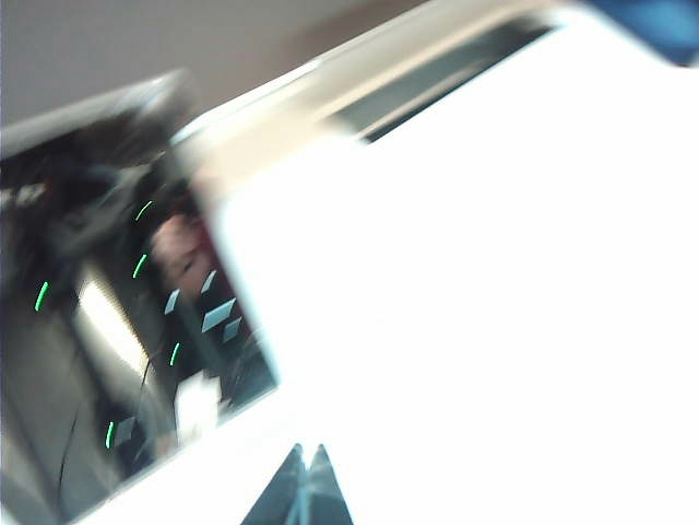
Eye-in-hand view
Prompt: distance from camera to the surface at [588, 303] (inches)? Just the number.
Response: 17.4

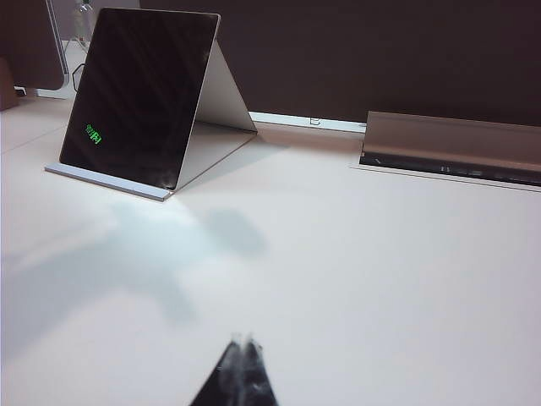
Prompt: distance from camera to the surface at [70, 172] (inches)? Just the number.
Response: 20.4

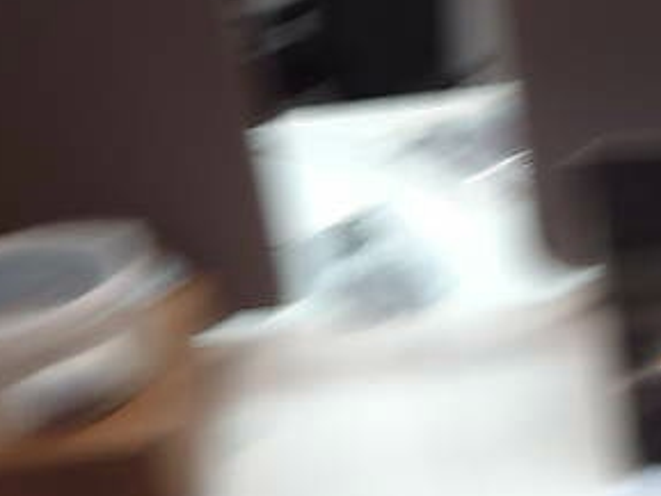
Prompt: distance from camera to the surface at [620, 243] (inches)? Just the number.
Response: 26.9

